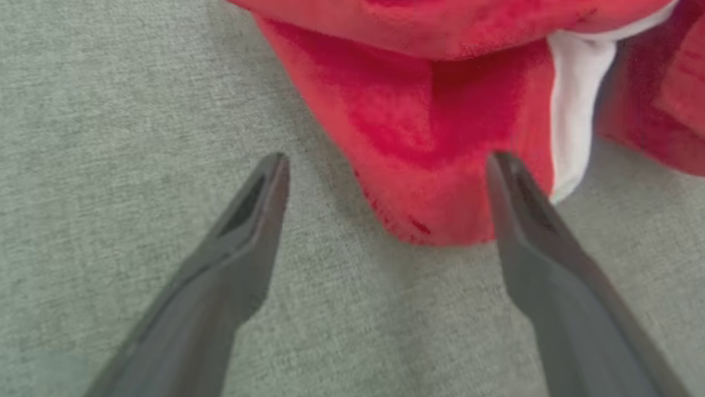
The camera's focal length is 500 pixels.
Input: Tell me which of point (336, 337) and point (268, 221) sits nearer to the lens.
Output: Point (268, 221)
Input: Looking at this photo, what's the depth of point (553, 253)?
Output: Around 3.1 inches
Input: distance camera point (242, 38)
Output: Around 6.3 inches
Input: Looking at this photo, what's the depth of point (404, 36)?
Output: Around 4.0 inches
